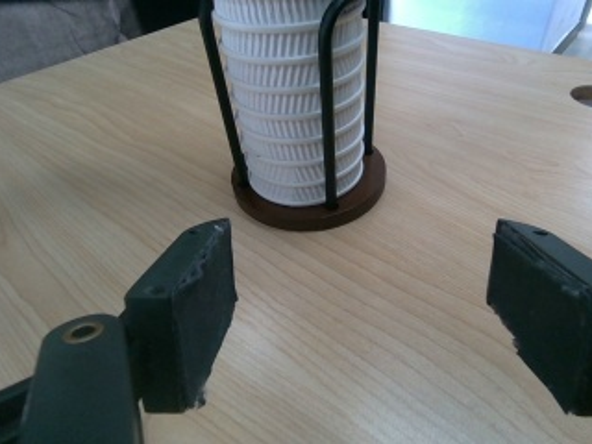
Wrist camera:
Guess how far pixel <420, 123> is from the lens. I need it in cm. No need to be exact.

33

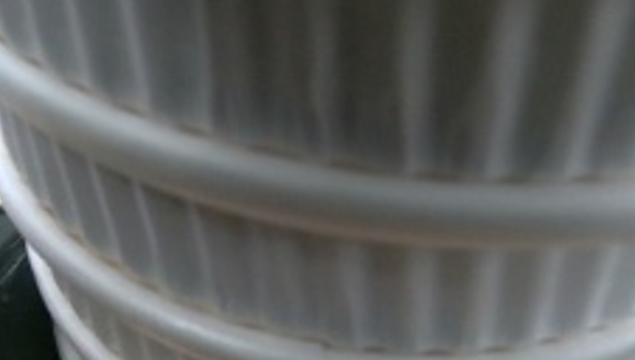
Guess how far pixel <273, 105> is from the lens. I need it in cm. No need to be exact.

4

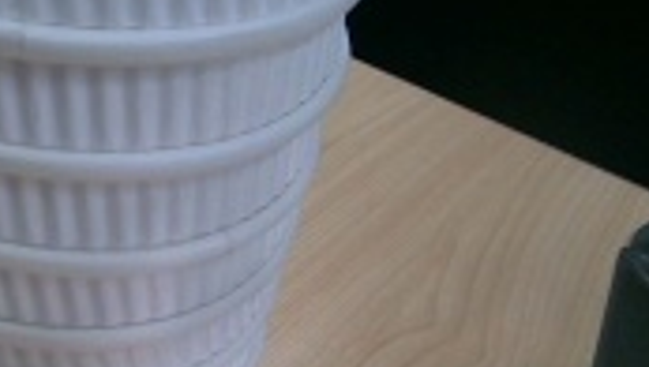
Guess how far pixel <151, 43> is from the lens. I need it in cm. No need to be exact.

8

